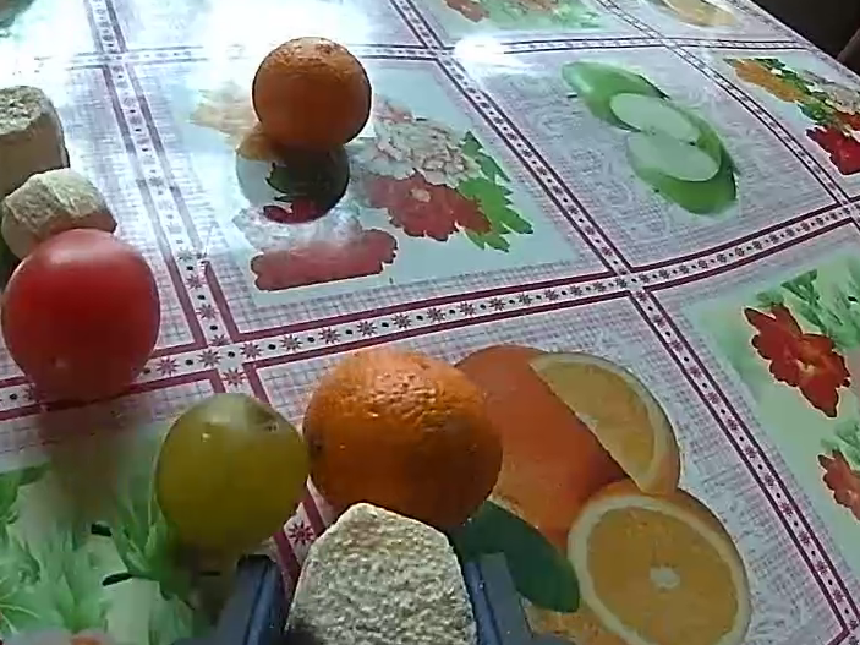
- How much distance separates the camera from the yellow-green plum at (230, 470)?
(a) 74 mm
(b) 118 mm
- b
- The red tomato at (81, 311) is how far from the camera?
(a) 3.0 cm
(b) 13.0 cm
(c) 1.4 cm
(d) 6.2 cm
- b
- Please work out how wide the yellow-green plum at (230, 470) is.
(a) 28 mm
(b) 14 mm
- a
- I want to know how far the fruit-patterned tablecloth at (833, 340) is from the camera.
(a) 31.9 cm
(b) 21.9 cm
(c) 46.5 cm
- b
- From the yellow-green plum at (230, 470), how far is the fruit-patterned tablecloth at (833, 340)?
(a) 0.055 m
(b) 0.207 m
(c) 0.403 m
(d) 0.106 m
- b
